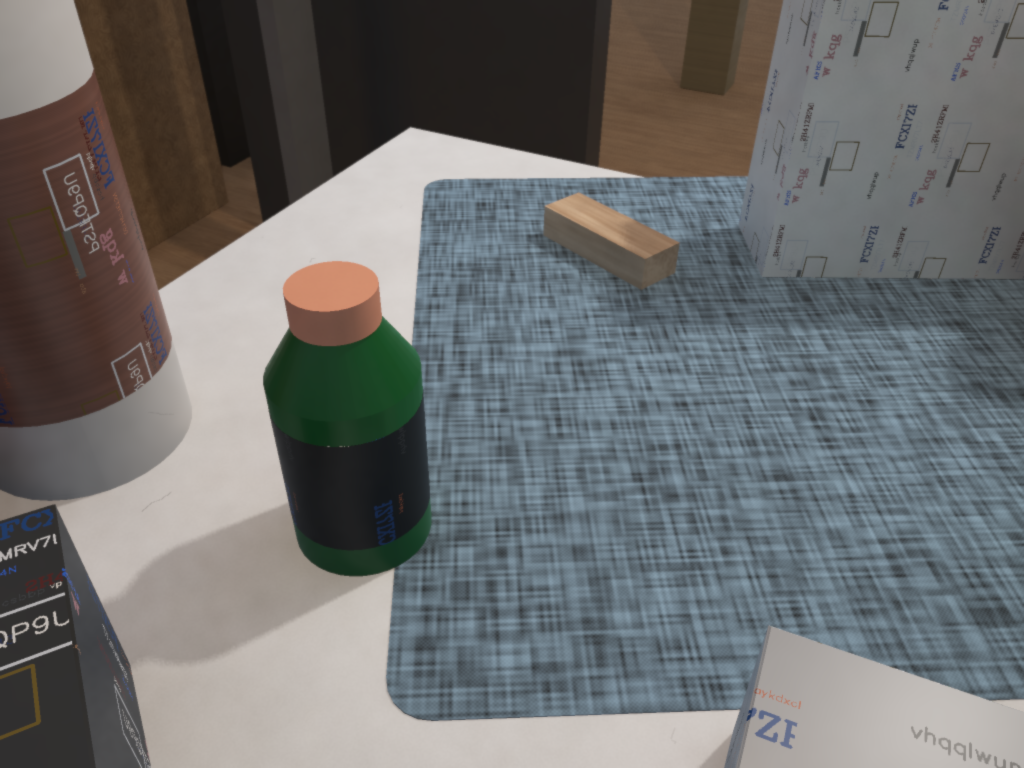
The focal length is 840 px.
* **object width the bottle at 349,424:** 0.051 m
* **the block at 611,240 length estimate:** 0.089 m
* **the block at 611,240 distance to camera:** 0.479 m
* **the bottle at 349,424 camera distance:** 0.270 m
